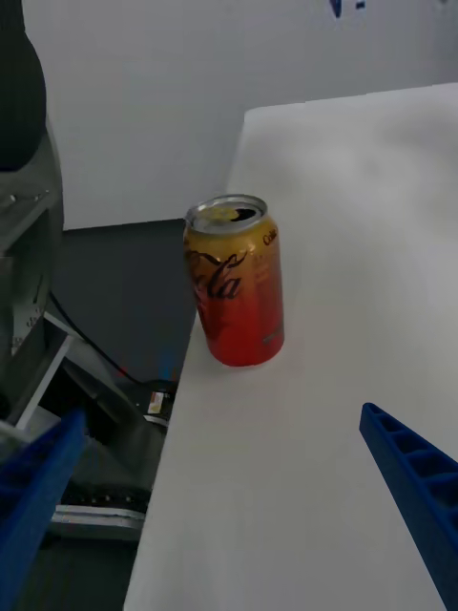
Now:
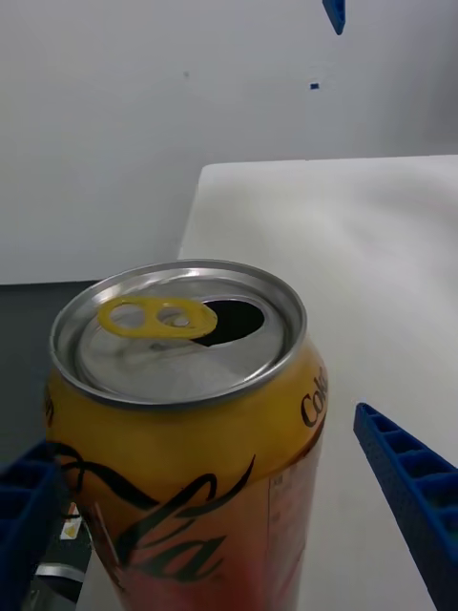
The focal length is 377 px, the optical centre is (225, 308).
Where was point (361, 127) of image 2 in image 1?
[407, 45]
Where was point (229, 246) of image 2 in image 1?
[264, 181]
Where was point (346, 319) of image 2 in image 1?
[342, 228]
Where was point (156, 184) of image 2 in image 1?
[202, 125]
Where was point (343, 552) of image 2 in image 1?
[313, 338]
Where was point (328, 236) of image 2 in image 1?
[343, 167]
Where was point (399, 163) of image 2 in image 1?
[428, 90]
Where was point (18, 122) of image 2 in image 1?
[75, 75]
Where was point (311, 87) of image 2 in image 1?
[357, 8]
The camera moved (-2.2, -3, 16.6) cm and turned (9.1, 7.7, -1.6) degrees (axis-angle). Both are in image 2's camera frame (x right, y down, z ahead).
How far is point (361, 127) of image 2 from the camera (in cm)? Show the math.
Match in image 1: (407, 45)
Lens distortion: too large to triangulate
Depth ≈ 145.9 cm
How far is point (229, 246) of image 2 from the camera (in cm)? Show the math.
Match in image 1: (264, 181)
Lens distortion: small
Corrected for the turn = (264, 181) rotated by (-9.1, -7.7, 1.6) degrees = (215, 246)
Shift in x = 215 − 229 = -14 px
Pixels from centre = 215 − 225 = -10 px
Depth = (focal length × move right − pixels from centre × move ahead) ÷ shift = (377 × (-2.2) − (-10) × 16.6) ÷ (-14) = (-829.4 − (-166)) ÷ (-14) = -663.4 ÷ (-14) = 47.4 cm
